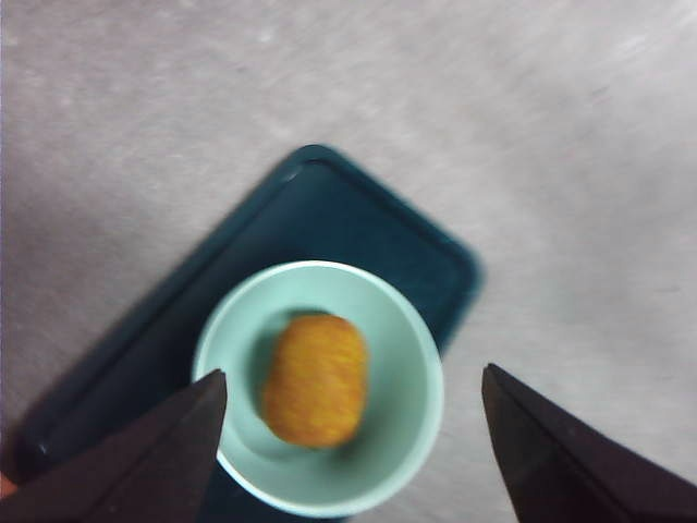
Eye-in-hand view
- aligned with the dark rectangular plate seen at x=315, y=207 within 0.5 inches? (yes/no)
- no
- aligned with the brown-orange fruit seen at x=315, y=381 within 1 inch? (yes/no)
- no
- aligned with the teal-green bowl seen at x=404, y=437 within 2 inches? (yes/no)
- no
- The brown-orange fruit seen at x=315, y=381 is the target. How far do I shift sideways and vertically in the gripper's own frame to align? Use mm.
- left 23 millimetres and down 79 millimetres
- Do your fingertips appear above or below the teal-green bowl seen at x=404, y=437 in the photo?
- above
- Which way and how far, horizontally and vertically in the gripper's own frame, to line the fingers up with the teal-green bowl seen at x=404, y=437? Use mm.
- right 24 millimetres and down 105 millimetres
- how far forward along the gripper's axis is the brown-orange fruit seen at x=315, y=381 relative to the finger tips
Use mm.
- 116 millimetres
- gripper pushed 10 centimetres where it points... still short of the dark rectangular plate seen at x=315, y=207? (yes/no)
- yes
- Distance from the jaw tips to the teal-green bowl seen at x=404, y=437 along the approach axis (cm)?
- 10 centimetres
